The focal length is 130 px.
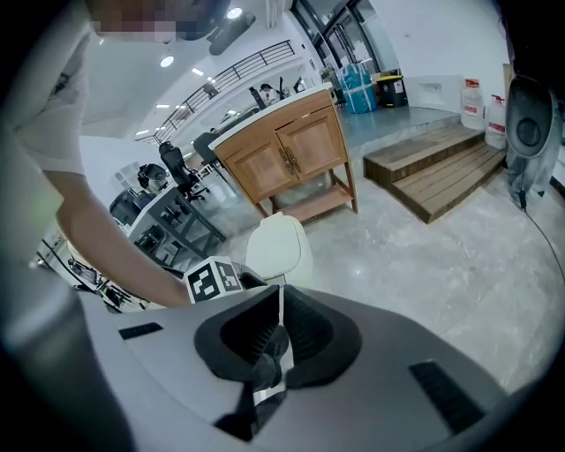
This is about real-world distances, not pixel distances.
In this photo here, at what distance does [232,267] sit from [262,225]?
33.4 cm

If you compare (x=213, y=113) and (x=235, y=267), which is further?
(x=213, y=113)

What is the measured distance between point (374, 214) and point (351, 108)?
253.5 cm

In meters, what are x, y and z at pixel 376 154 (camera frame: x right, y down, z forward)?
(0.758, -0.570, 0.888)

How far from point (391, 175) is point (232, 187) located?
65.70 inches

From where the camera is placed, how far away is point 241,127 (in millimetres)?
490

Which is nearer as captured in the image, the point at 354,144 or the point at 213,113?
the point at 354,144

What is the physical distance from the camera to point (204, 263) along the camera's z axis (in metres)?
0.190

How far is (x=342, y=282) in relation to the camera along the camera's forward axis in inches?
24.50

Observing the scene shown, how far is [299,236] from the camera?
421 mm

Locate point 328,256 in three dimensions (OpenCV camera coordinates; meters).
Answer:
(0.269, 0.192, 0.756)

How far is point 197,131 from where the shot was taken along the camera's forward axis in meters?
4.744

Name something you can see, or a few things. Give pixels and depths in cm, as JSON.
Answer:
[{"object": "bin", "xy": [277, 249], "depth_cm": 41.6}]

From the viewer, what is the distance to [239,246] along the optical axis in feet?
4.013

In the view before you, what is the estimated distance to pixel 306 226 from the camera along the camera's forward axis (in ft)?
3.279

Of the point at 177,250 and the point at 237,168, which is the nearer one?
the point at 237,168

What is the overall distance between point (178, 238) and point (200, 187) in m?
2.062

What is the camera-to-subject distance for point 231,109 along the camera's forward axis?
4409 mm
